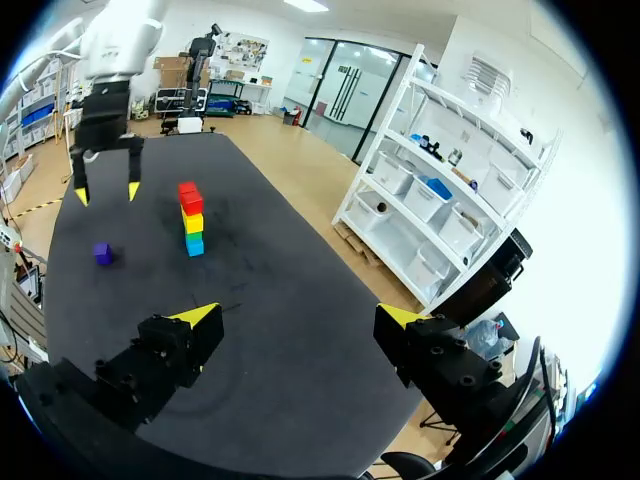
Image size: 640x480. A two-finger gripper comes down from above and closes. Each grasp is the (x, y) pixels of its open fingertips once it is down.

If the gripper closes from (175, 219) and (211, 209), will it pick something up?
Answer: Yes

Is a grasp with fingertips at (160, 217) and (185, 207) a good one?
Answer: No

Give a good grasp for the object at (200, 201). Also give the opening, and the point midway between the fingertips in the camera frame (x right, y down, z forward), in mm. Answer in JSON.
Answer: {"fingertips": [[176, 210], [203, 205]], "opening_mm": 53, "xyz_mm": [-209, -45, 340]}

